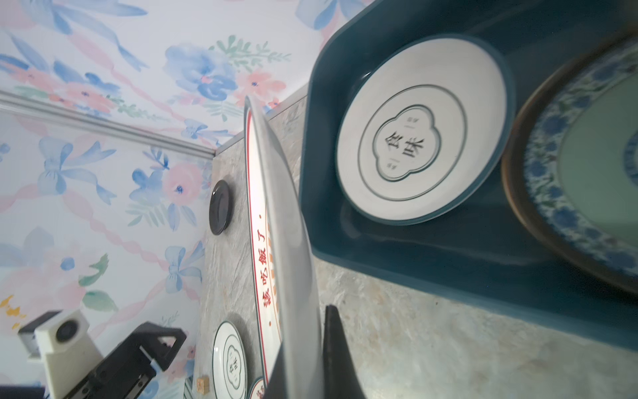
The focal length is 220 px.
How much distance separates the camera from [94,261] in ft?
2.047

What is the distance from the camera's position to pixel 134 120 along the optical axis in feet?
2.127

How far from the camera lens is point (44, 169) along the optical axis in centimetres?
57.9

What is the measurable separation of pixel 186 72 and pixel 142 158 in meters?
0.416

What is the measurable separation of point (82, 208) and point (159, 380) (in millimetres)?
542

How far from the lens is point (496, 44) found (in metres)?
0.200

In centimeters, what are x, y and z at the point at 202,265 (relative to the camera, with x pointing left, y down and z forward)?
(35.8, 22.1, 80.5)

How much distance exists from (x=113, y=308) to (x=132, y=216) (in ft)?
0.818

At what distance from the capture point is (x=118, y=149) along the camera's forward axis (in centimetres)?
68.5

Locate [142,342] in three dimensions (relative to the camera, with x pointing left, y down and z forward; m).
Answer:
(0.212, 0.179, 0.298)

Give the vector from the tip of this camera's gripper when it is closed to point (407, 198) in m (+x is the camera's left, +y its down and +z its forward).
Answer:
(-0.105, -0.052, 0.127)

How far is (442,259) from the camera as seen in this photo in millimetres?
202

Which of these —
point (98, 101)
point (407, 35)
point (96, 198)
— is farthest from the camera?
point (96, 198)

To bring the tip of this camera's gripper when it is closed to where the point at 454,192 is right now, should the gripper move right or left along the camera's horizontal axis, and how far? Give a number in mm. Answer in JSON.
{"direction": "right", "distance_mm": 128}

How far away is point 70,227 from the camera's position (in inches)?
23.66

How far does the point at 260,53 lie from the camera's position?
1.269 feet

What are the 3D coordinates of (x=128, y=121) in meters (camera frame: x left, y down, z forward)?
(0.508, -0.215, 0.656)

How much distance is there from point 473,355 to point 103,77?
0.727m

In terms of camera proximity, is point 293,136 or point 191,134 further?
point 191,134

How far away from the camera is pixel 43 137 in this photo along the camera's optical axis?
1.914ft

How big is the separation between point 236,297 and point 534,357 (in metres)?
0.507

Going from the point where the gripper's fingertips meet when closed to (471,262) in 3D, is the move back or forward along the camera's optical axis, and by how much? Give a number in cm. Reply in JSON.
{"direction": "forward", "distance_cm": 9.5}

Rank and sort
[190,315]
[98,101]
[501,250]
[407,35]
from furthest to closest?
1. [190,315]
2. [98,101]
3. [407,35]
4. [501,250]

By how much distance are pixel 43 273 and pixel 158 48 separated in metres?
0.603

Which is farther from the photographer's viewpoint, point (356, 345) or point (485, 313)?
point (356, 345)

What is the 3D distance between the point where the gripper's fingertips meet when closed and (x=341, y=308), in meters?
0.231

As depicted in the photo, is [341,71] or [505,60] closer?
[505,60]
